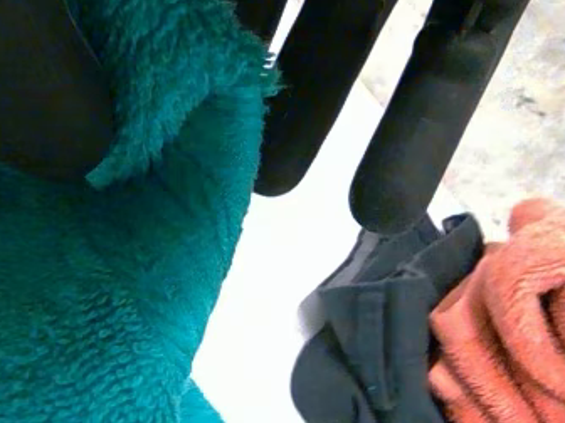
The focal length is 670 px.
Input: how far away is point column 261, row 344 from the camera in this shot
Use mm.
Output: 330 mm
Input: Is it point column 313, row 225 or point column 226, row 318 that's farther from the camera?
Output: Point column 313, row 225
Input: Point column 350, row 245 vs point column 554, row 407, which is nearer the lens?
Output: Point column 554, row 407
